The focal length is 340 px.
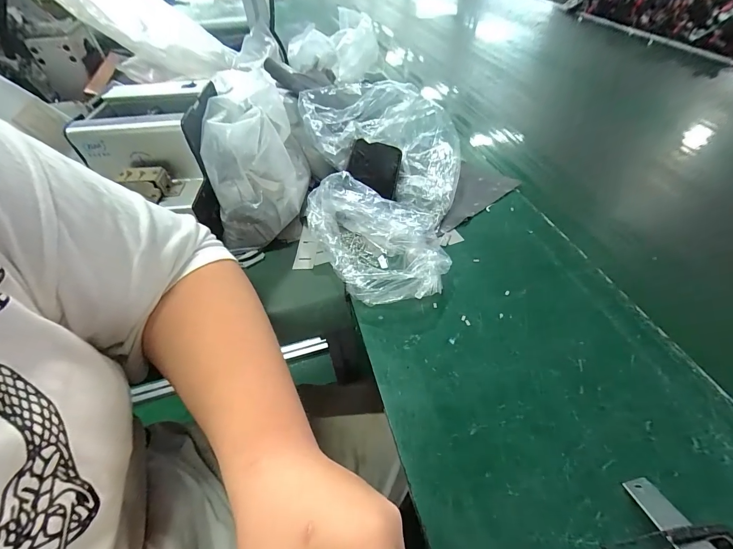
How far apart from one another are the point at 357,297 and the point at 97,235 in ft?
0.747

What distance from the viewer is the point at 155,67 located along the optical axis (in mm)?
511

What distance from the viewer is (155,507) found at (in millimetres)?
253

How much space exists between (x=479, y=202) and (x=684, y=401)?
0.302 m

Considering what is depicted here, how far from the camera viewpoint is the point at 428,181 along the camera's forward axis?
0.489 meters

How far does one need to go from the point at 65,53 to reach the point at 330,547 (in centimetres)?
66.2

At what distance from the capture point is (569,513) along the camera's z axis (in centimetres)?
24.2

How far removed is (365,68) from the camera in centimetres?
74.8

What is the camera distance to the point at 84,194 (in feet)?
0.724

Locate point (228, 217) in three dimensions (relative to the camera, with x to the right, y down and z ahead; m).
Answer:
(-0.159, -0.066, 0.388)

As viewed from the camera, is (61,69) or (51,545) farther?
(61,69)

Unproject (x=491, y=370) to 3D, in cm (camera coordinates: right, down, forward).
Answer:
(11.7, 9.0, 31.6)

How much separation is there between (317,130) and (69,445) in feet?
1.279

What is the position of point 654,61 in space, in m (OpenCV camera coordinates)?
(0.902, -0.667, 1.053)

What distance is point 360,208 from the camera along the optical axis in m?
0.401

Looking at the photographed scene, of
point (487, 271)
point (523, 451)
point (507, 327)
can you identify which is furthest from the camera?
point (487, 271)

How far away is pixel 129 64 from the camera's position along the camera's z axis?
0.487 metres

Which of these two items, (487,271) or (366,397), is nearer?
(487,271)

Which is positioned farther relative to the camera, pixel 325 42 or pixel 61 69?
pixel 325 42

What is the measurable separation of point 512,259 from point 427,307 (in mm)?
128

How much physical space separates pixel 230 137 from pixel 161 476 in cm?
32.3

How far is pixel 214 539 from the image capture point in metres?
0.278

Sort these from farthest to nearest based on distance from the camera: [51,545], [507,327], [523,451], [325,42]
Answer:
[325,42] → [507,327] → [523,451] → [51,545]
